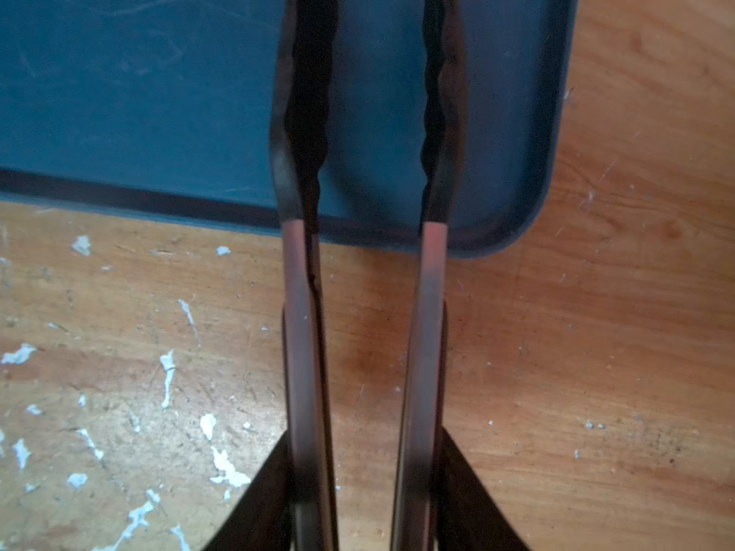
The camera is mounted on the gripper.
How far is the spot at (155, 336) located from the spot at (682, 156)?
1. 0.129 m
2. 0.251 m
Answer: 2
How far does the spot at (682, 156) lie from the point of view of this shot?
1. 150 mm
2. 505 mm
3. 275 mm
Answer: 1
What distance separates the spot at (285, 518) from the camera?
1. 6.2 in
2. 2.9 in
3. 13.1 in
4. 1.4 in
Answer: 2
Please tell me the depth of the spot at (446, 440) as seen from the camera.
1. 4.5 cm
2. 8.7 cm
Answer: 2
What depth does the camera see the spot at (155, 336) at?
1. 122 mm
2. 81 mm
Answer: 1
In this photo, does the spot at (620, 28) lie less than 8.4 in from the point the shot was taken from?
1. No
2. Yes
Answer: 2
